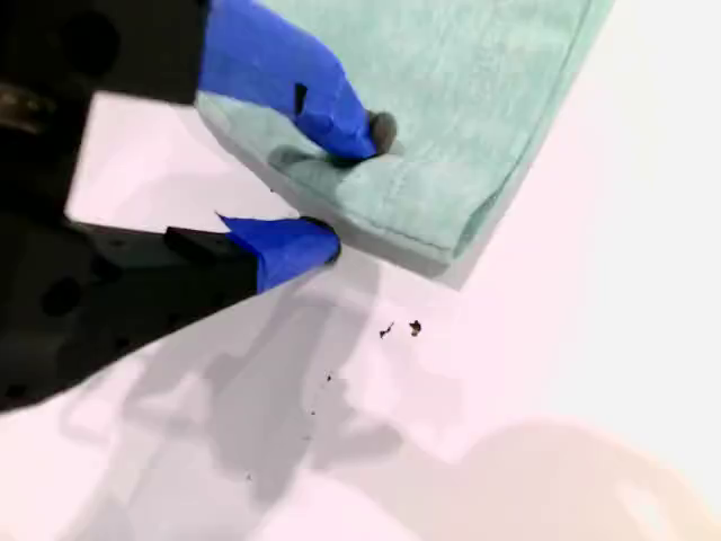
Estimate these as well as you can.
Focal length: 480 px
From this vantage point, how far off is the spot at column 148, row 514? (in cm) ~12.9 centimeters
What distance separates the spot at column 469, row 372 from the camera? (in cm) ~10.8 centimeters
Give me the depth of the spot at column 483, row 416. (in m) ~0.104 meters
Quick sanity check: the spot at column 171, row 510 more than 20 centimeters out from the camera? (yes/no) no
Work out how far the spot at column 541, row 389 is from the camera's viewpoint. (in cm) ~10.2 centimeters
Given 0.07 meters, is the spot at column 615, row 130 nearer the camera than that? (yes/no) no
